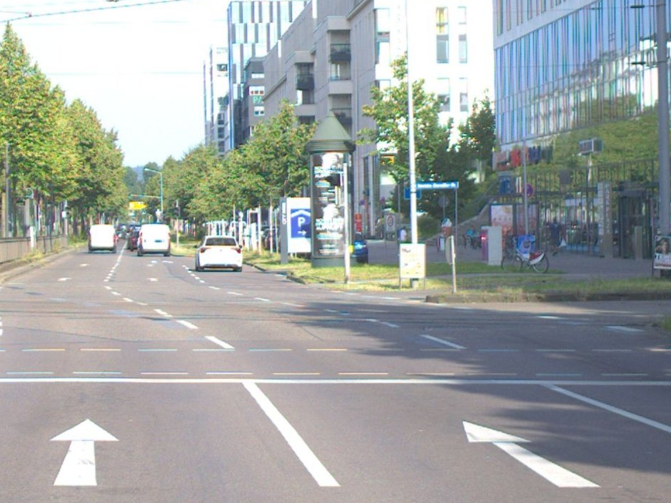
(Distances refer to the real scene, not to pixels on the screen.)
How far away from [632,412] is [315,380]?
181 inches

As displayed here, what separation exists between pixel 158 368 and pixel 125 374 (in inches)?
54.9

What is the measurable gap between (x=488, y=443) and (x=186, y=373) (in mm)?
8595

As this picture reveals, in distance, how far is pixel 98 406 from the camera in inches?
832

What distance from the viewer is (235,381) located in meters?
24.8

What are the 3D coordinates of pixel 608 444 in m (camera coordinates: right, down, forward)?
(1.98, 1.39, 17.87)

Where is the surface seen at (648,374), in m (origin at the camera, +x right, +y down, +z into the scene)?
(3.36, 1.31, 26.44)

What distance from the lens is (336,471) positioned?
1560 cm

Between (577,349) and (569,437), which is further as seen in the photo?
(577,349)

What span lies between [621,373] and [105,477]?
12.5 metres

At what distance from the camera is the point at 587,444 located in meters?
18.0

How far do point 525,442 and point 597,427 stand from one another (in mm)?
1629

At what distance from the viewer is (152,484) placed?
48.7ft

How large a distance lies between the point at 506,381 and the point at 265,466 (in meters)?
9.49

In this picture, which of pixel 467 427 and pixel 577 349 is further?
pixel 577 349

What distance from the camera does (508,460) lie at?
1666 cm

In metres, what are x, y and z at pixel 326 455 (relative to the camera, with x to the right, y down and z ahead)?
(-0.06, 1.39, 16.79)

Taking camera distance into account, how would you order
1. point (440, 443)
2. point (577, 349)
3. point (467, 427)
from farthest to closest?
point (577, 349) > point (467, 427) > point (440, 443)

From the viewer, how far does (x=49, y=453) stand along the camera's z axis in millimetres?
16718

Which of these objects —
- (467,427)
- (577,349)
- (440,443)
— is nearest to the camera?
(440,443)

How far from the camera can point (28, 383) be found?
24238 mm

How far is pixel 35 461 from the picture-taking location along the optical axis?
1619cm
